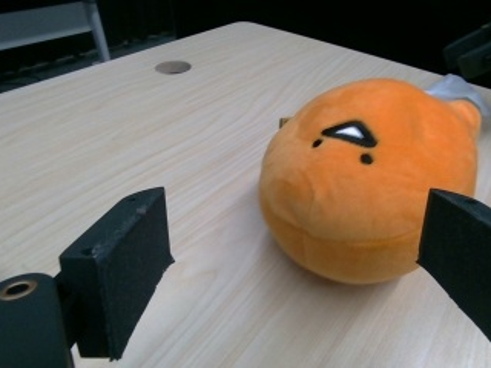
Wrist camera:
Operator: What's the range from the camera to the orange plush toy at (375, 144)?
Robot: Approximately 16.5 cm
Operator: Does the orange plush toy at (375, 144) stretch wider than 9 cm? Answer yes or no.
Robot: Yes
